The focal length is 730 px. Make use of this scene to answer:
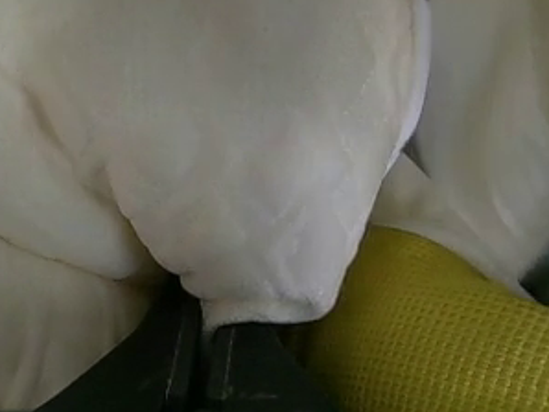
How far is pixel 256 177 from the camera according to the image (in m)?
0.117

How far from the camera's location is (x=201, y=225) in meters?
0.119

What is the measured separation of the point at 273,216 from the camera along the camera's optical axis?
11.7cm

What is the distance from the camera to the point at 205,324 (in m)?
0.116

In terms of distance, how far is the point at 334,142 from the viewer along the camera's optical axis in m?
0.116

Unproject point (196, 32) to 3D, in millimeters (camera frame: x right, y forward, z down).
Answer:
(-13, 119, -29)

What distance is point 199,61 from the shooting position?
0.119 metres

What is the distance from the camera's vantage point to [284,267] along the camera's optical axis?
0.118m

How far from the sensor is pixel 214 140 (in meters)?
0.118

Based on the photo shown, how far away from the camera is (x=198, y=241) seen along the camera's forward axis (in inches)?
4.70

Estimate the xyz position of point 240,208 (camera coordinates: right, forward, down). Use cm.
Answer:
(-0.6, 11.7, 0.0)

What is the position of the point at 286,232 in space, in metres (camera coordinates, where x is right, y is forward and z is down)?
(0.002, 0.117, 0.004)
